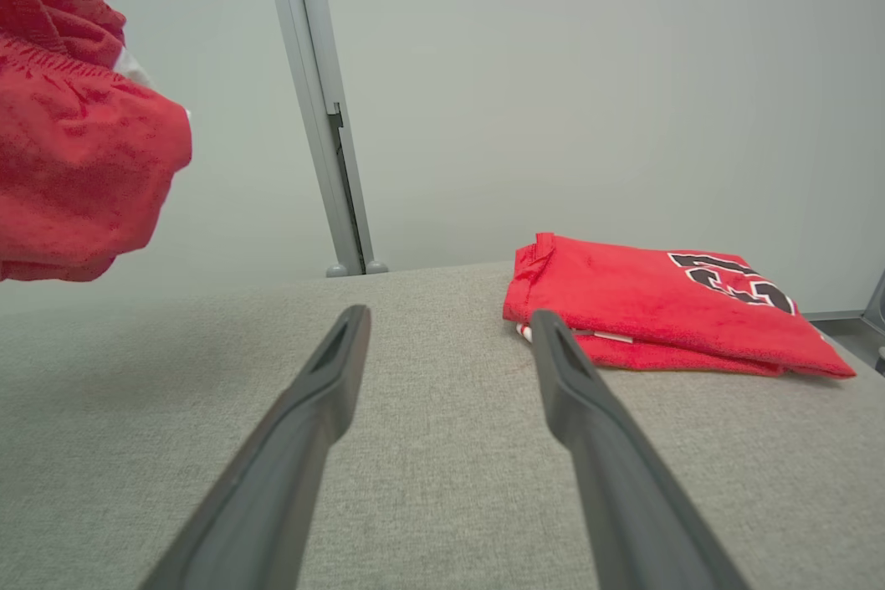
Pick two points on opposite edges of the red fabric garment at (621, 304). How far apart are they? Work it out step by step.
Real size ≈ 20.7 cm
Edges: (507, 291), (813, 327)
Size in the image = √((813 − 507)² + (327 − 291)²) = 308 px
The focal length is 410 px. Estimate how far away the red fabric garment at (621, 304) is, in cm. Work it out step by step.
Distance from the camera = focal length × real size ÷ size in the image = 410 × 20.7 ÷ 308 = 27.6 cm
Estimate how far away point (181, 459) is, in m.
0.22
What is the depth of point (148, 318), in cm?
37.3
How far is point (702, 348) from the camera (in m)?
0.26
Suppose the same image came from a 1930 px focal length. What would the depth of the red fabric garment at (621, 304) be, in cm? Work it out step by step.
Distance from the camera = focal length × real size ÷ size in the image = 1930 × 20.7 ÷ 308 = 129.7 cm
